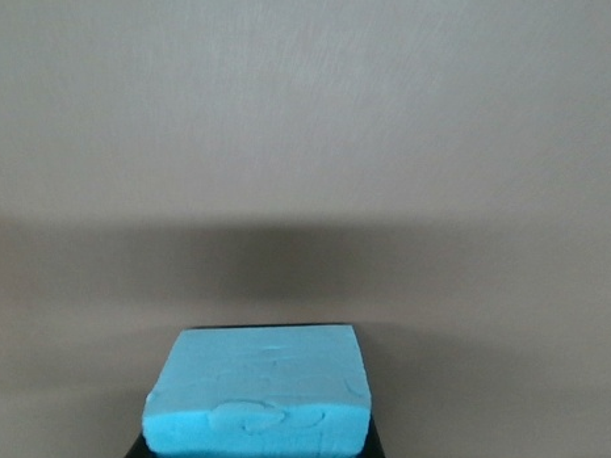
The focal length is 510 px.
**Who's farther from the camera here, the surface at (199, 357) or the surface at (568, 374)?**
The surface at (568, 374).

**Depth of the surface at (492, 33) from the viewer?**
Approx. 0.172 metres.

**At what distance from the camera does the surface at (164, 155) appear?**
Approx. 0.176 metres.

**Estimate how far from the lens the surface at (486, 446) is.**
Approx. 0.196 metres.

